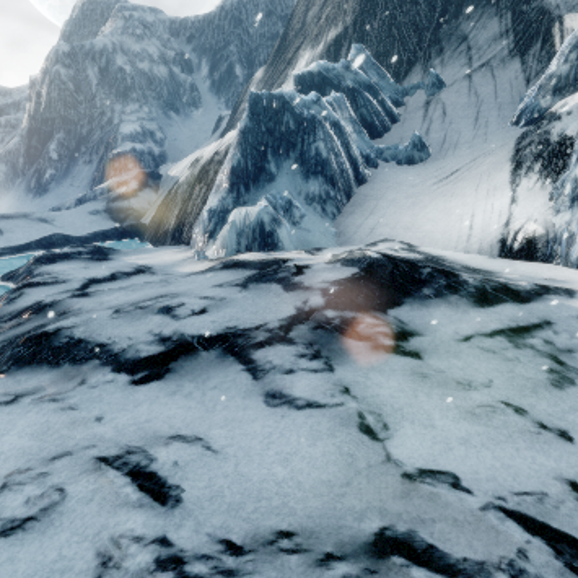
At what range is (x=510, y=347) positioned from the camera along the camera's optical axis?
891cm

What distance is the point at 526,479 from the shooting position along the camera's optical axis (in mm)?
5496

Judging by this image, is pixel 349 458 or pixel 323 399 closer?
pixel 349 458

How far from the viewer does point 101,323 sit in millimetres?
10417

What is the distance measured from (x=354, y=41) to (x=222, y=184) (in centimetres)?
1917

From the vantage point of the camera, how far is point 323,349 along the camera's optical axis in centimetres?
885

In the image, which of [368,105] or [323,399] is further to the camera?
[368,105]

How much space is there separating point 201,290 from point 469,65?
91.1ft

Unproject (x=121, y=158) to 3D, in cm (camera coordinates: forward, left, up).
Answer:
(5127, 1742, 1356)

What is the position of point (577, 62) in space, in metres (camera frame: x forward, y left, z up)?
(24.04, -12.67, 10.18)

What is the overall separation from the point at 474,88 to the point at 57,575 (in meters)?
32.7

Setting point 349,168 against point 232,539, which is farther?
point 349,168

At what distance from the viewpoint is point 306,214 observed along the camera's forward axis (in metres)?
21.9

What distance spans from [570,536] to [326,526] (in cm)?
193

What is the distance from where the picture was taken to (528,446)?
6.11 metres

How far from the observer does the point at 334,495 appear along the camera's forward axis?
17.2 feet

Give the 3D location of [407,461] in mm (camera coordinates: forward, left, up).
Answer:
(5783, -1196, -1765)

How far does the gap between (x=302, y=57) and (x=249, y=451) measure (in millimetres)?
37477

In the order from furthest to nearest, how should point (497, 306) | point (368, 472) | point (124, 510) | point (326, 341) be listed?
point (497, 306)
point (326, 341)
point (368, 472)
point (124, 510)

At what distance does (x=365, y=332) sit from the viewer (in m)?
9.36

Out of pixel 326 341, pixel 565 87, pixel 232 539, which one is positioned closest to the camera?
pixel 232 539

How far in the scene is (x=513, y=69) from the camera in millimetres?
30858

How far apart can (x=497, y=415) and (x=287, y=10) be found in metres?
74.2
